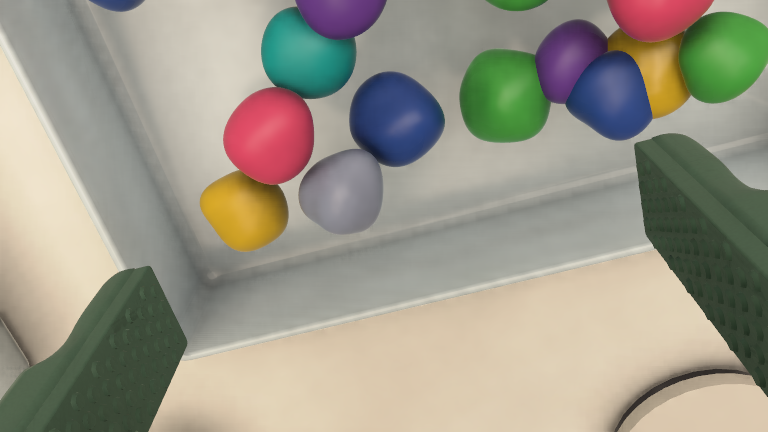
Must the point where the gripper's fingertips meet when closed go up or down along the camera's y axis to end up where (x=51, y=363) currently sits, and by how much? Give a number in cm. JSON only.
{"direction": "down", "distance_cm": 1.8}

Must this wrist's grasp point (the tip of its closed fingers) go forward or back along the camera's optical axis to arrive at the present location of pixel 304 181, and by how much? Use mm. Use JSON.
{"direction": "forward", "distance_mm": 67}

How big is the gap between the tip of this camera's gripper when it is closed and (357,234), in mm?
161

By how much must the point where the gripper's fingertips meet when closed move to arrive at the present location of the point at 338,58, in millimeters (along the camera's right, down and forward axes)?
(-16, -54, 54)

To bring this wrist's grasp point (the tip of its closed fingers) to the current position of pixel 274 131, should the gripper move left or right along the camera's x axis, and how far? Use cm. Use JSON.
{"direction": "left", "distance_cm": 3.4}

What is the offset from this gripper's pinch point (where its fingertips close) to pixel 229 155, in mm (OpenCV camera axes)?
(-49, -26, 57)

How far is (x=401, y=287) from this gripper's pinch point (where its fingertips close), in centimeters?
12.1

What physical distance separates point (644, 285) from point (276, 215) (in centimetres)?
19.0

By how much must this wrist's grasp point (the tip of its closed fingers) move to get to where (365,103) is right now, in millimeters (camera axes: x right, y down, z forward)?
(-8, -43, 69)

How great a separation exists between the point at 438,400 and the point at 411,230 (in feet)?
0.339

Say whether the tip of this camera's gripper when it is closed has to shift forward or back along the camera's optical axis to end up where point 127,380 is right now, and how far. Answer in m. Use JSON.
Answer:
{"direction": "back", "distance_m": 0.018}

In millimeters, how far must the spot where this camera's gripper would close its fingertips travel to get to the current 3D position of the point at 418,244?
148

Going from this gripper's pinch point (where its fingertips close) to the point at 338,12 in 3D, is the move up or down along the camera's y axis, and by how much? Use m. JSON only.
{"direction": "up", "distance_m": 0.064}

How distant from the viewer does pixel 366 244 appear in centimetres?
30.5

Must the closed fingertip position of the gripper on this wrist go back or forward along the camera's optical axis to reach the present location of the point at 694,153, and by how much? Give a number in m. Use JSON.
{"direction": "back", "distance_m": 0.024}

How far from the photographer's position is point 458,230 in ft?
0.965

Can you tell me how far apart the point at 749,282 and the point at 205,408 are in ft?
1.031

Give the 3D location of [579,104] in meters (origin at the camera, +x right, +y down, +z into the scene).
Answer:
(0.060, -0.034, 0.209)

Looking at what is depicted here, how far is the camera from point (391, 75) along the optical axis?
21.4 cm

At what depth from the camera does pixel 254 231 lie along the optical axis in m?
0.223
